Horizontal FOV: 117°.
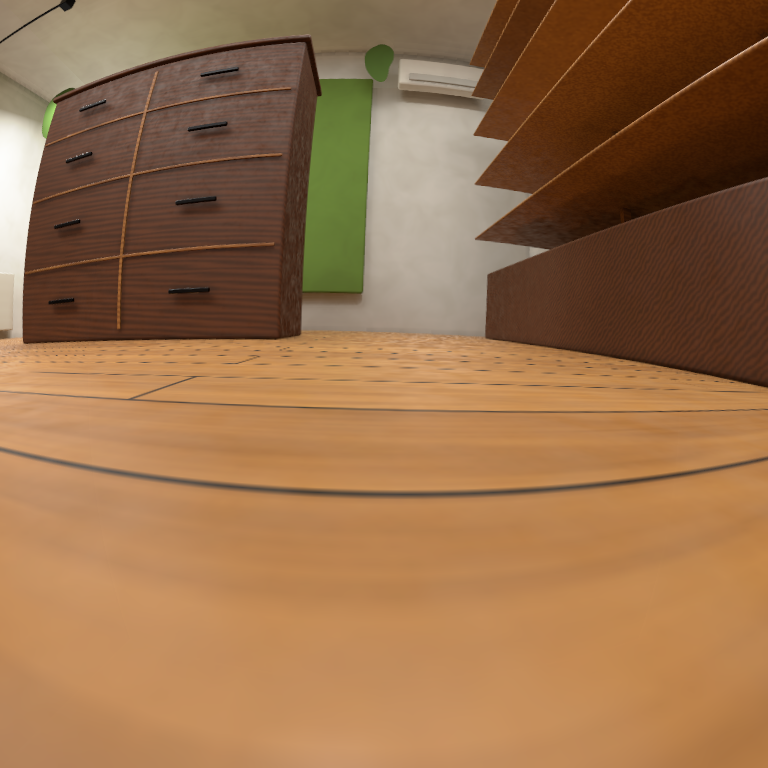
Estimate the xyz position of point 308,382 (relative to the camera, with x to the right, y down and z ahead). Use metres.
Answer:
(-0.078, -0.002, 0.383)

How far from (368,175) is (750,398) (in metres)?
3.621

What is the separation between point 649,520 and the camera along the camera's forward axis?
104mm

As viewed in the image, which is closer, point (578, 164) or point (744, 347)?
point (744, 347)

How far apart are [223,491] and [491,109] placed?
9.100ft

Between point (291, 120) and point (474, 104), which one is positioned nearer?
point (291, 120)

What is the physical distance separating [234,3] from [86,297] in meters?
3.247

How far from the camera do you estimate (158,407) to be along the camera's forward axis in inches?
9.56

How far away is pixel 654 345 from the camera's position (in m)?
0.925

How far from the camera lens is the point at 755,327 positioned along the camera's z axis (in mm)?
542

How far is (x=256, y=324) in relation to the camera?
4.356 feet

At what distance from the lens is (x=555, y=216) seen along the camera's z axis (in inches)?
69.95

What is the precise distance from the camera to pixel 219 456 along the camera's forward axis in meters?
0.160

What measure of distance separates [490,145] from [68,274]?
380.2 centimetres

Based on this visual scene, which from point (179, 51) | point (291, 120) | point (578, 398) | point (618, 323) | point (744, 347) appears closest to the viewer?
point (578, 398)

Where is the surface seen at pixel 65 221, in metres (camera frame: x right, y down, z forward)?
(-1.489, -0.760, 1.198)

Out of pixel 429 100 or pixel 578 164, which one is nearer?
pixel 578 164

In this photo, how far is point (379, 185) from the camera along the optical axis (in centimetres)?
329.8

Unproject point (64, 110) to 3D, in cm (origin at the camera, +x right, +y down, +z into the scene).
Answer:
(-168.3, -144.1, 108.2)

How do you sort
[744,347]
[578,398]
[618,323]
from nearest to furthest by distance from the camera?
[578,398] → [744,347] → [618,323]

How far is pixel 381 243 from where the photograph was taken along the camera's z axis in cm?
339.2

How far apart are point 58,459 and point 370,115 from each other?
13.049 feet

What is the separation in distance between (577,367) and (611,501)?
0.651 meters
